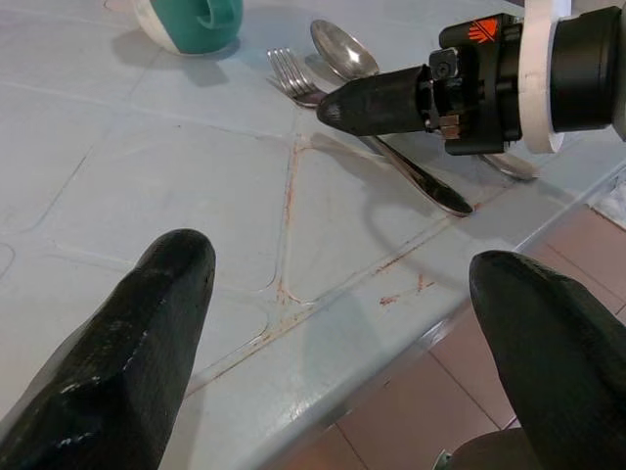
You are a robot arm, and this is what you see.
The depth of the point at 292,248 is 0.183 m.
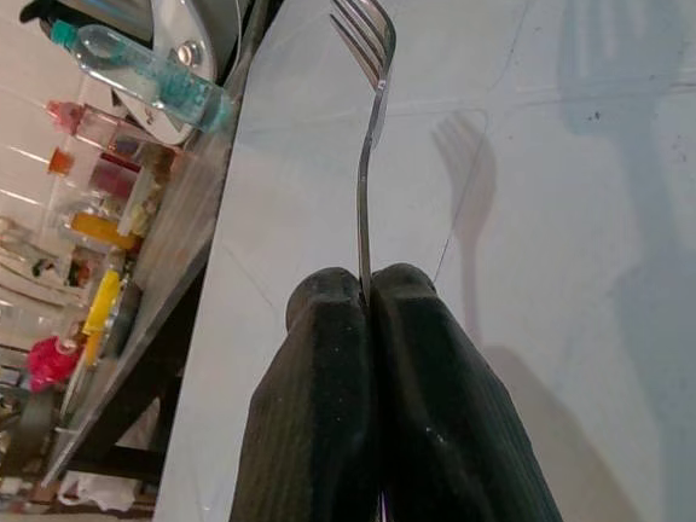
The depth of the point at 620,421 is 0.088 m.
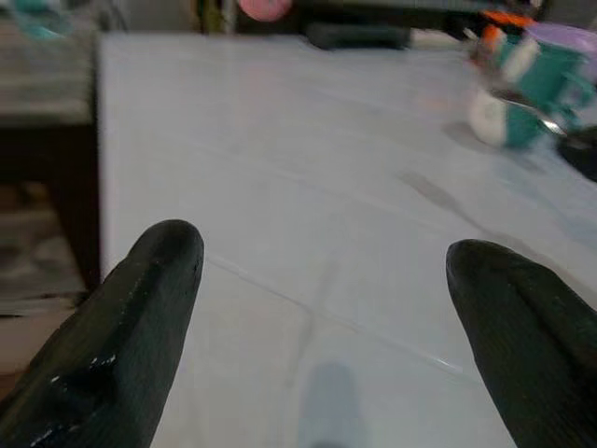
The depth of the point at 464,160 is 0.355 m.
